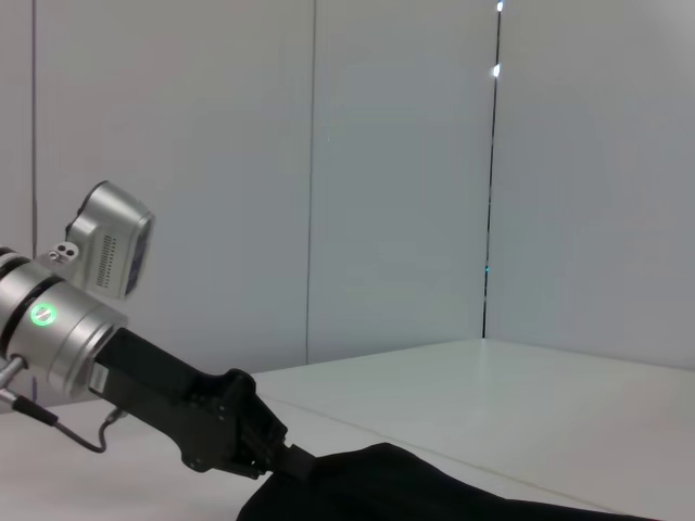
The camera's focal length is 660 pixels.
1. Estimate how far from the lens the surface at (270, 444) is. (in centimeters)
44.4 cm.
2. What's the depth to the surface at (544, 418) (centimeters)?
72.9 cm.
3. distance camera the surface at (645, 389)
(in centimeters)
88.6 cm.
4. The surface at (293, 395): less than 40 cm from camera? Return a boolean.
False
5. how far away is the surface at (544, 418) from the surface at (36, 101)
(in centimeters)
69.1 cm.
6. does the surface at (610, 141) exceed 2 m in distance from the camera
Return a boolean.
False
